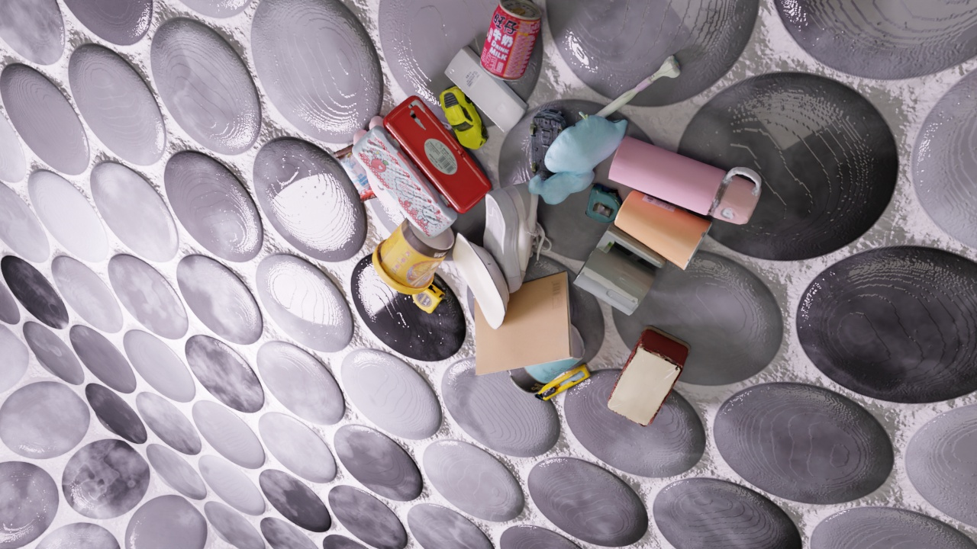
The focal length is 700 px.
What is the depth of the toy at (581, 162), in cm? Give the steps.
Endpoints: (606, 118), (544, 201)
Physical span ≈ 15.0 cm
Span in the image = sqrt((606 - 544)^2 + (201 - 118)^2) = 104 px
Distance = focal length * physical span / span in the image = 700 * 15.0 / 104 = 101.0 cm
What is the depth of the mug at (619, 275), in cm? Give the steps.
Endpoints: (637, 240), (599, 299)
Physical span ≈ 10.8 cm
Span in the image = sqrt((637 - 599)^2 + (299 - 240)^2) = 70 px
Distance = focal length * physical span / span in the image = 700 * 10.8 / 70 = 108.0 cm
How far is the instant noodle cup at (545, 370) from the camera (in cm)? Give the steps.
Endpoints: (516, 387), (582, 337)
Physical span ≈ 14.6 cm
Span in the image = sqrt((582 - 516)^2 + (387 - 337)^2) = 83 px
Distance = focal length * physical span / span in the image = 700 * 14.6 / 83 = 123.1 cm
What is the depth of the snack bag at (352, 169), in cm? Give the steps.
Endpoints: (342, 148), (366, 200)
Physical span ≈ 10.4 cm
Span in the image = sqrt((366 - 342)^2 + (200 - 148)^2) = 57 px
Distance = focal length * physical span / span in the image = 700 * 10.4 / 57 = 127.7 cm
